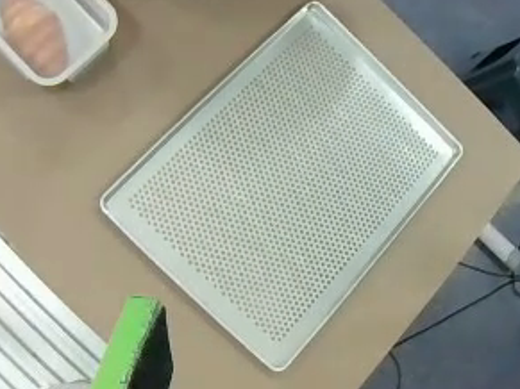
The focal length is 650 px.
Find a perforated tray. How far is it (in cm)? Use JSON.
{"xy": [274, 193], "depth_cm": 82.1}
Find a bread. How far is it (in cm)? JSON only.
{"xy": [33, 27], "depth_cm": 71.9}
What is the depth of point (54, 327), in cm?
80.8
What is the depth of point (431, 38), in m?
1.979
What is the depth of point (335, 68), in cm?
88.7
